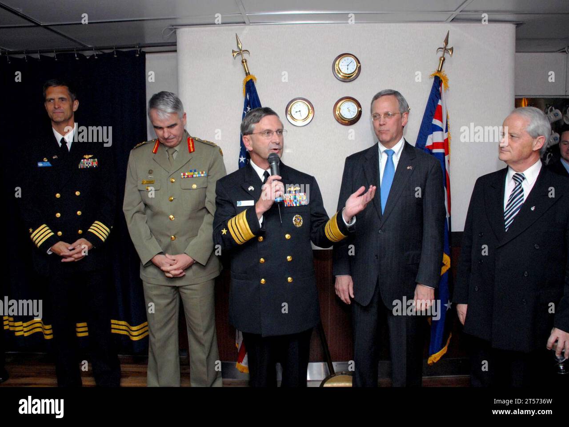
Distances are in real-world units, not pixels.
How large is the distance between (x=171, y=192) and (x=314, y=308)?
3.68 ft

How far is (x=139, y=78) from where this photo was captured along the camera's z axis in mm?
3461

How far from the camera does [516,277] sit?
6.51 feet

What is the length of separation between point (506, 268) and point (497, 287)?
104 millimetres

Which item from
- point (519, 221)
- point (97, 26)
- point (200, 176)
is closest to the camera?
point (519, 221)

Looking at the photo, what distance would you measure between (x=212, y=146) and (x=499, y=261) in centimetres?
179

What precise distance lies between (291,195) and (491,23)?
2272 mm

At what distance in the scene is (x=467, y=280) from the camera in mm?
2203

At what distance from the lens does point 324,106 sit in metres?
3.18

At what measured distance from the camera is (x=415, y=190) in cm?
219

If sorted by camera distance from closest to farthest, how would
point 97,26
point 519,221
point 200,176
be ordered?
point 519,221 < point 200,176 < point 97,26

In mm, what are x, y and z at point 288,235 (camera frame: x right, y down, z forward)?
(19, 117, 2135)

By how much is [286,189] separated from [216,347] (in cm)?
121

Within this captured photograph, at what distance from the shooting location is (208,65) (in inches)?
125

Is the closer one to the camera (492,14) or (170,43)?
(492,14)

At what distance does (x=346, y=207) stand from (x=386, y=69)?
63.8 inches

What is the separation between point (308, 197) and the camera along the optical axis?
224cm

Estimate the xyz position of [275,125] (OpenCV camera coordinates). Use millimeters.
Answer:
(-48, -458, 2135)

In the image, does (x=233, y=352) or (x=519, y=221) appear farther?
(x=233, y=352)

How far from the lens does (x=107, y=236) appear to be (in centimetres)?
272

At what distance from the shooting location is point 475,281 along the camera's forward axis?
6.98 ft

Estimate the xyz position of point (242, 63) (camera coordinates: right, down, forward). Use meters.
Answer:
(-0.32, -1.13, 3.10)

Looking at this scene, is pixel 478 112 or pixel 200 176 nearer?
pixel 200 176
